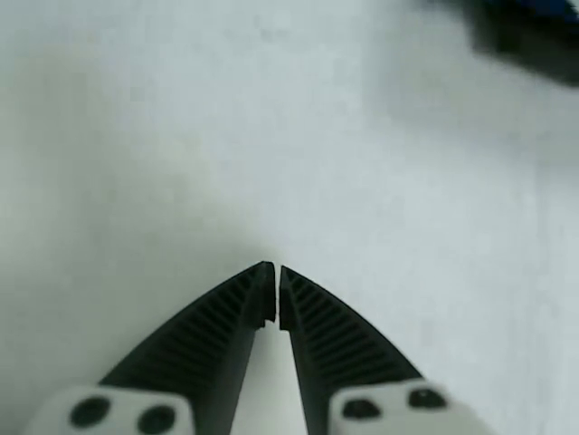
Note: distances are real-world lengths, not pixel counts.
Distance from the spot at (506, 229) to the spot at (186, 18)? 13.0 centimetres
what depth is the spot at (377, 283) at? 13.4 centimetres
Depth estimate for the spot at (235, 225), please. 13.7 centimetres
